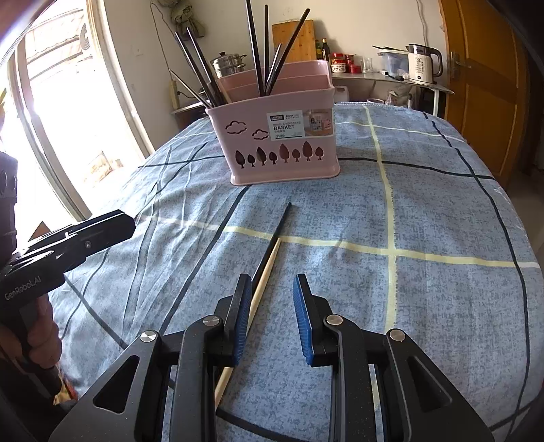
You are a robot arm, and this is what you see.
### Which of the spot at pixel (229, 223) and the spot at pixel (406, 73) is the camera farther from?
spot at pixel (406, 73)

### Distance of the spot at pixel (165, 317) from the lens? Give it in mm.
156

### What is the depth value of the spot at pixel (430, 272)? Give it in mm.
131

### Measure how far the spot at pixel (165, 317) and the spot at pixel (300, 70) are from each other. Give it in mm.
330

